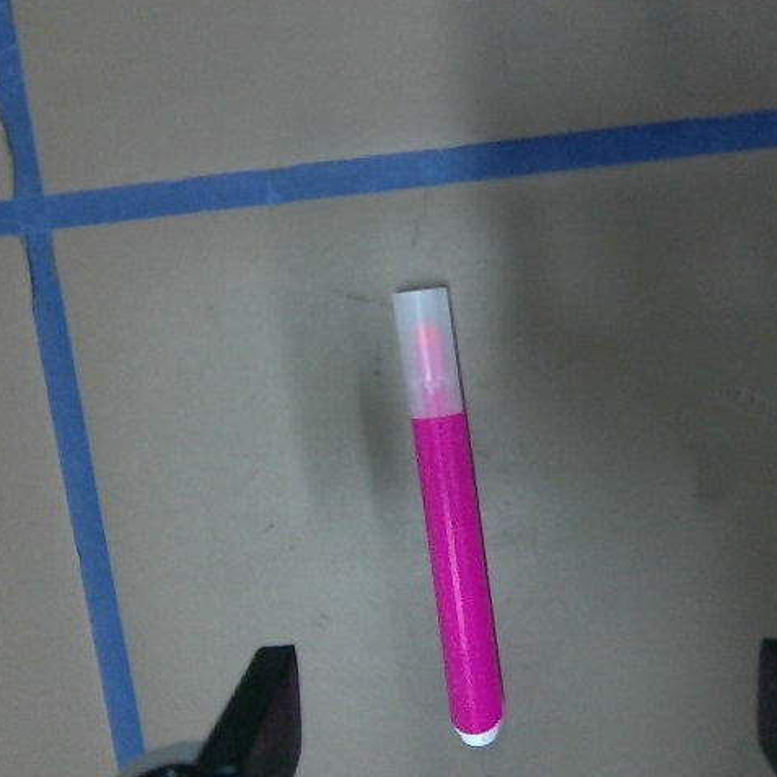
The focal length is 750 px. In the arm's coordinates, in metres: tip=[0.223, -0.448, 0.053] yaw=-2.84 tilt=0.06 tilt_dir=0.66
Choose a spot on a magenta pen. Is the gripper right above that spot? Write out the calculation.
Magenta pen: at (456, 566)
Spot straight below the gripper: (520, 570)
Error right in the image ≈ -0.018 m
Error up in the image ≈ 0.003 m
Image right, in the arm's axes = (cos(yaw), sin(yaw)) = (cos(-2.84), sin(-2.84)) = (-0.955, -0.297)
Image up, in the arm's axes = (-sin(yaw), cos(yaw)) = (0.297, -0.955)
Move = error right × image right + error up × image up = -0.018 × (-0.955, -0.297) + 0.003 × (0.297, -0.955) = (0.018, 0.002) m
Target = tip + move = (0.223, -0.448) + (0.018, 0.002) = (0.241, -0.446) m
Distance to move = √(0.018² + 0.002²) = 0.018 m
Lined up (within 0.02 m)? 0.018 < 0.02, so yes
